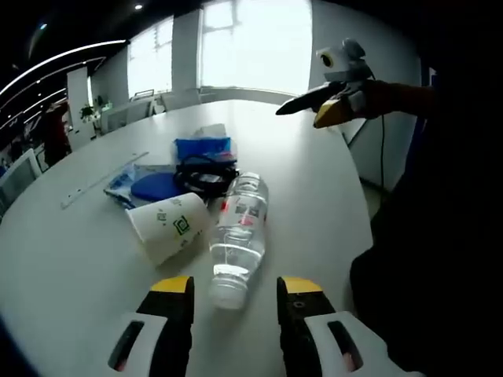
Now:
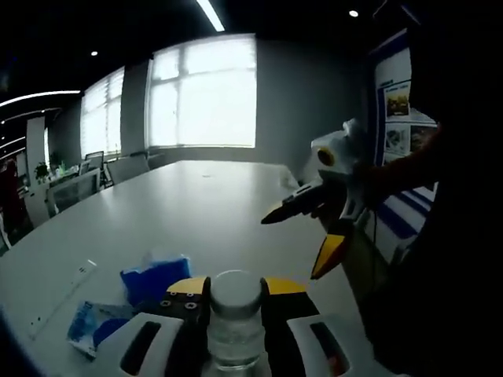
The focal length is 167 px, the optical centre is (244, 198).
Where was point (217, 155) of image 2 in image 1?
[268, 98]
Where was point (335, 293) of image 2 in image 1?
[348, 198]
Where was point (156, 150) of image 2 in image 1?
[207, 89]
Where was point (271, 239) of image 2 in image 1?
[303, 152]
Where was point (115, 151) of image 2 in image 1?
[166, 90]
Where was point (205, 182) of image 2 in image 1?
[254, 113]
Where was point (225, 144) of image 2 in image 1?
[277, 90]
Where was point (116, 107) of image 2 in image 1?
[167, 51]
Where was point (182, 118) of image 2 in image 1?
[236, 63]
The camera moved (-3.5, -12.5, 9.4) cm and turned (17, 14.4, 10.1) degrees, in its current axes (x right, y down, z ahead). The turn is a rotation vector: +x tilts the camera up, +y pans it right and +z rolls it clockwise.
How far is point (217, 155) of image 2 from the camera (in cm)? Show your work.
In image 1: (268, 98)
Lens distortion: too large to triangulate
Estimated depth ≈ 214.1 cm
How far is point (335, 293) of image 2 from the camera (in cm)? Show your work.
In image 1: (348, 198)
Lens distortion: too large to triangulate
Estimated depth ≈ 26.3 cm
